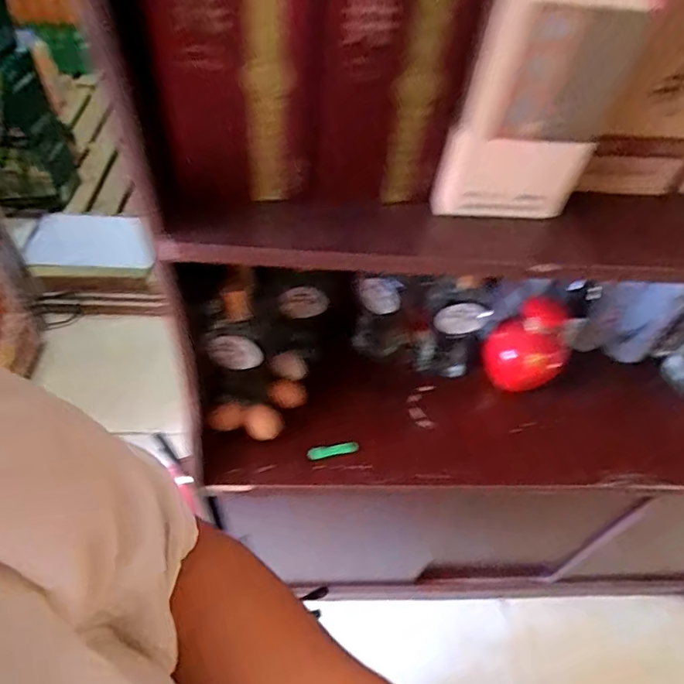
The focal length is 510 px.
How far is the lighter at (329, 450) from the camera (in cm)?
75.9
